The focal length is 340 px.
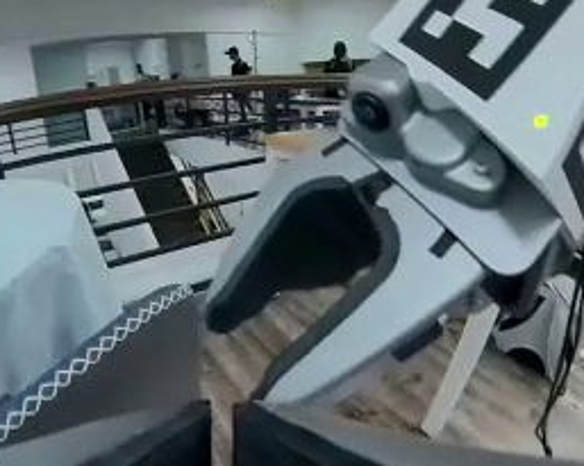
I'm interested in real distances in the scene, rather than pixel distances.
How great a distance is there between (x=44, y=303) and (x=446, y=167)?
0.539m

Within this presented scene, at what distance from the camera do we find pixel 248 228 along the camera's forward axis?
169 mm

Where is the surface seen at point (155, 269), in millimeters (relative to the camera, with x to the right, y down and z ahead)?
(-677, 184, 1609)

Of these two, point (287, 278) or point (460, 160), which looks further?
point (287, 278)

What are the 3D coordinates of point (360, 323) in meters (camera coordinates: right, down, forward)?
(0.024, 0.031, 0.118)

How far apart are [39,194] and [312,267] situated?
2.662ft

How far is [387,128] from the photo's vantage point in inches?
5.31

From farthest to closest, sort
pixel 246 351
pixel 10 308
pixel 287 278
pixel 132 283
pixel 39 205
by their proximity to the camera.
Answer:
1. pixel 132 283
2. pixel 246 351
3. pixel 39 205
4. pixel 10 308
5. pixel 287 278

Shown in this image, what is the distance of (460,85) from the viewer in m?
0.110

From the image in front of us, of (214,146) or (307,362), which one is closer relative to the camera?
(307,362)

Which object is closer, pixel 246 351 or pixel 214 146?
pixel 246 351

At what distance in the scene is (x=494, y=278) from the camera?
0.363 ft

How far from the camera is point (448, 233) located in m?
0.120

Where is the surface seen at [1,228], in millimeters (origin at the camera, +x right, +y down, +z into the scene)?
(-545, -12, 503)

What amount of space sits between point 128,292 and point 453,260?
159.1 cm

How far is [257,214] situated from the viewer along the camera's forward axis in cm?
17.0

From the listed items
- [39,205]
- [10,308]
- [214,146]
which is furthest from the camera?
[214,146]

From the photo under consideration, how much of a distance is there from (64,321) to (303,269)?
49.0cm

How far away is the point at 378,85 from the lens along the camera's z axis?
0.125 metres

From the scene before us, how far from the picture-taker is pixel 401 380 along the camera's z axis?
47.82 inches

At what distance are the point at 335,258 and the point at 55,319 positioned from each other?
48.5 cm

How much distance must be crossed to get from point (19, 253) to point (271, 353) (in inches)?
40.66

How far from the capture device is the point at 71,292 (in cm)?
49.9
